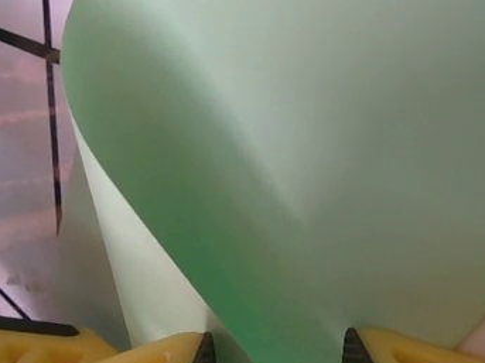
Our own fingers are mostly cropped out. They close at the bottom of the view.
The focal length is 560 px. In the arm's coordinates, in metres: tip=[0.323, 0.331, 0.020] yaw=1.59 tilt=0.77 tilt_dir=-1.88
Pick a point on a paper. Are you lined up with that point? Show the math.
Paper: pixel (412, 62)
Spot straight below the gripper: (305, 342)
Gap right in the picture ≈ 0.018 m
Gap up in the picture ≈ 0.049 m
Picture right, in the arm's axes = (cos(yaw), sin(yaw)) = (cos(1.59), sin(1.59)) = (-0.019, 1.000)
Picture up, in the arm's axes = (-sin(yaw), cos(yaw)) = (-1.000, -0.019)
Move = gap right × picture right + gap up × picture up = 0.018 × (-0.019, 1.000) + 0.049 × (-1.000, -0.019) = (-0.049, 0.017) m
Goal = tip + move = (0.323, 0.331) + (-0.049, 0.017) = (0.274, 0.348) m
Distance to move = √((-0.049)² + 0.017²) = 0.052 m
Lined up (within 0.02 m)? 0.052 ≥ 0.02, so no
